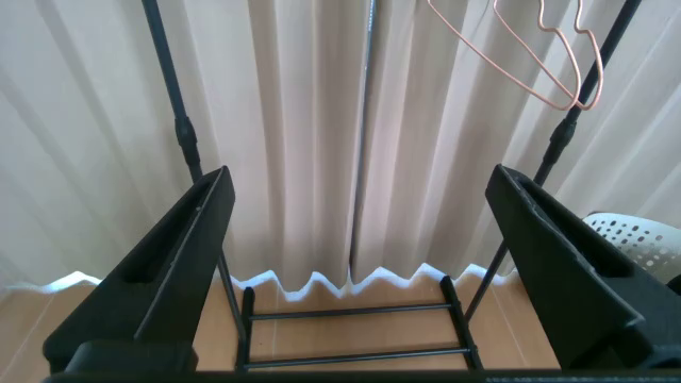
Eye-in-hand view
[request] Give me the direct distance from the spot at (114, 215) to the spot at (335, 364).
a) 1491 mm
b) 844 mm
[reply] b) 844 mm
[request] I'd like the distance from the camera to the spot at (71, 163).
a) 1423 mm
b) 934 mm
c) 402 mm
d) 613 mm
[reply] b) 934 mm
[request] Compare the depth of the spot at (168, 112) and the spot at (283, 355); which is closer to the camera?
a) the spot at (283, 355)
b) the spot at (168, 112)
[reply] b) the spot at (168, 112)
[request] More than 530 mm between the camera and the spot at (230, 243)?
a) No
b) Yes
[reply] b) Yes
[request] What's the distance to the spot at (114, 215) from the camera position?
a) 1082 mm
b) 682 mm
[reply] a) 1082 mm
